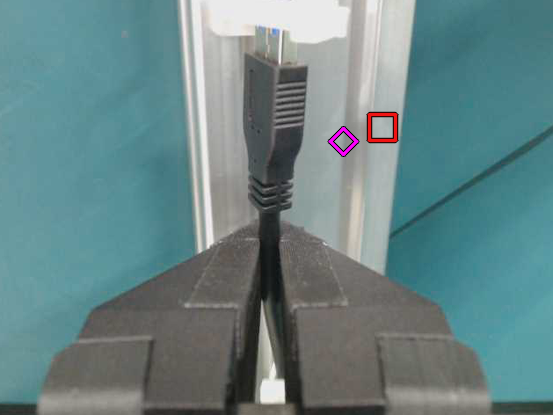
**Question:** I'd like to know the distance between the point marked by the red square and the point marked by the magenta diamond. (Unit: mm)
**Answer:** The estimated distance from the point marked by the magenta diamond to the point marked by the red square is 14 mm.

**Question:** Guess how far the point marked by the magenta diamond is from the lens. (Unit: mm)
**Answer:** The estimated depth of the point marked by the magenta diamond from the camera is 179 mm.

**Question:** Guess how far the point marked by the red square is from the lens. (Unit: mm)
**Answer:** Looking through the camera, the point marked by the red square is about 171 mm away.

